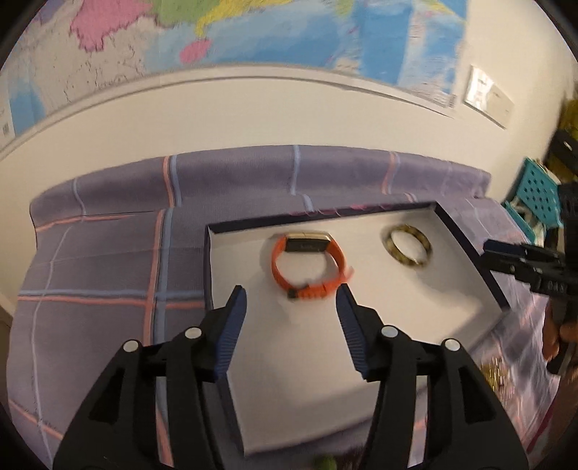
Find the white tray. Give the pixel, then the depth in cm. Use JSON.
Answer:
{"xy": [289, 380], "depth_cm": 13.3}

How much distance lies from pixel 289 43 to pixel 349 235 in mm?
234

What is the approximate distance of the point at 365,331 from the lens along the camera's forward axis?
0.258 feet

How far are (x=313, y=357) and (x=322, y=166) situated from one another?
0.780 ft

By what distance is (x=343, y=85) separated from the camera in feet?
0.780

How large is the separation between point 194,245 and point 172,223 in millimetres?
40

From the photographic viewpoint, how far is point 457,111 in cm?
28.8

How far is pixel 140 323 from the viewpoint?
14.0cm

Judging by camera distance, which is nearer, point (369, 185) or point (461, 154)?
point (369, 185)

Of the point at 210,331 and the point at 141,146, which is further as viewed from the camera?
the point at 141,146

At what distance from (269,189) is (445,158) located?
0.377 metres

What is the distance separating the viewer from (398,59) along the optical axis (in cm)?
21.2

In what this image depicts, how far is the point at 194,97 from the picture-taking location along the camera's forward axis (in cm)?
20.6

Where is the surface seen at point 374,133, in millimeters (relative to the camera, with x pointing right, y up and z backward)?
(130, 154, -300)

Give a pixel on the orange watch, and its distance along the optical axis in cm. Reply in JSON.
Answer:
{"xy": [307, 266], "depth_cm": 20.3}

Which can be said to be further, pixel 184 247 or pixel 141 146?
pixel 141 146

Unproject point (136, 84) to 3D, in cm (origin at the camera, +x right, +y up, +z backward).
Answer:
(-17.9, 17.3, -16.6)

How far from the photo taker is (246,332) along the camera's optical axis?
156 millimetres

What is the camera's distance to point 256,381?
0.426 feet
